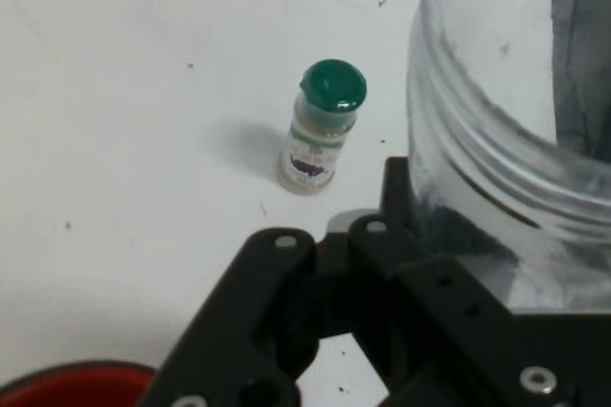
**Question:** I'm about to grab the bottle near (x=332, y=93). How wide is it?
**Answer:** 3.3 centimetres

**Question:** What is the depth value of the bottle near (x=332, y=93)?
**Answer:** 42.2 centimetres

**Question:** How far is the red bowl near (x=90, y=382) from me, looking through this camera?
**Answer:** 35.2 centimetres

